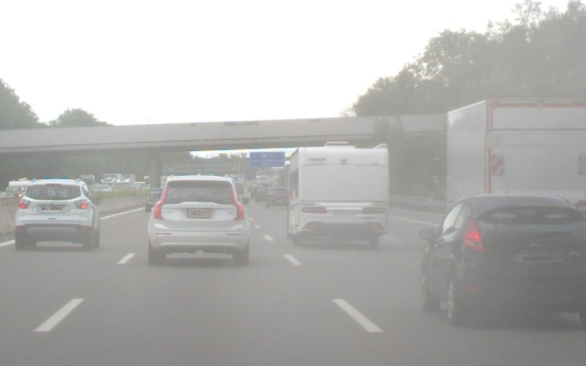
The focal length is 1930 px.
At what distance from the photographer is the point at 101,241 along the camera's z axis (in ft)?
143

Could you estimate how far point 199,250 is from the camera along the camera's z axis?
115 feet

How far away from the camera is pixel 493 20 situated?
1672 inches

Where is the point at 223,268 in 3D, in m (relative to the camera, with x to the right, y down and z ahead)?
(-1.26, 1.55, 35.20)

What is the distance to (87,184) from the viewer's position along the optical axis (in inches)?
1717

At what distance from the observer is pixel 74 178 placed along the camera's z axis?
144 ft

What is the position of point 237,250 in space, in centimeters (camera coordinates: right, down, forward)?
(-102, 122, 3528)

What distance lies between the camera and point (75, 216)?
43.2 metres

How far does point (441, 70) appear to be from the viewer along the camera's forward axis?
4279cm

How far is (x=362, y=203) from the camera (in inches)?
1849

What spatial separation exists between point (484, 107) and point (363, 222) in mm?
5441

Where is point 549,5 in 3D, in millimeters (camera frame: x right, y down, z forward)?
(5618, -3862, 42725)

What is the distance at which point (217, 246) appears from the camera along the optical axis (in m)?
35.1
